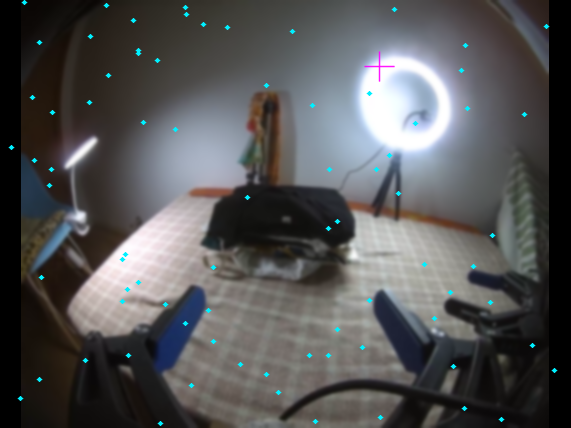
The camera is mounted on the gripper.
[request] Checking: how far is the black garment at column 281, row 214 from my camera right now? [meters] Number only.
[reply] 0.355
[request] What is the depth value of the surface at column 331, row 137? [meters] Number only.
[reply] 0.538
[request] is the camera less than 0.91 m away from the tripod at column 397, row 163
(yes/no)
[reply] Yes.
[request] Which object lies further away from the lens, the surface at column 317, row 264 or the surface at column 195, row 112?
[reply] surface at column 195, row 112
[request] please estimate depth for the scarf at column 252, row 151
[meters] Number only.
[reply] 0.536
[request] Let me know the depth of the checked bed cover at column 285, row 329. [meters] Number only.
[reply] 0.274
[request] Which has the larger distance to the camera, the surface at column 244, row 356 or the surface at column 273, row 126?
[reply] surface at column 273, row 126
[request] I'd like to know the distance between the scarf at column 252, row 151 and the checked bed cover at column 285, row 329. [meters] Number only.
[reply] 0.459
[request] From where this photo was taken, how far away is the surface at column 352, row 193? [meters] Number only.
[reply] 0.620
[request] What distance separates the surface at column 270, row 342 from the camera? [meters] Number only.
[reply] 0.254
